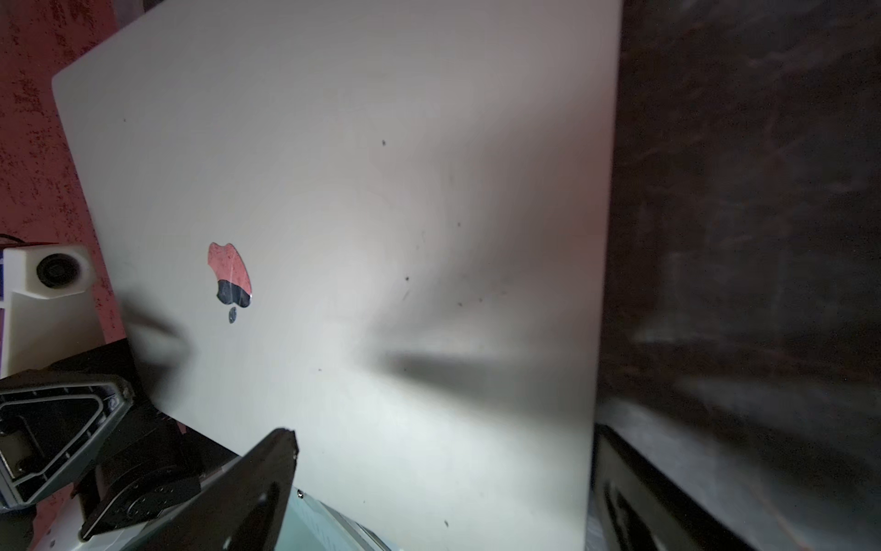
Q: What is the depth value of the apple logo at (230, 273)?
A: 14.3 cm
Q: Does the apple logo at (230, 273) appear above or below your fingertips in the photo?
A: Above
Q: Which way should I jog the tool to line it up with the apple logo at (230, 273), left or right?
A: Left
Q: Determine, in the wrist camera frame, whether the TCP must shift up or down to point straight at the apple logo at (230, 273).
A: Up
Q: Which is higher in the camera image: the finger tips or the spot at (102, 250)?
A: The spot at (102, 250)
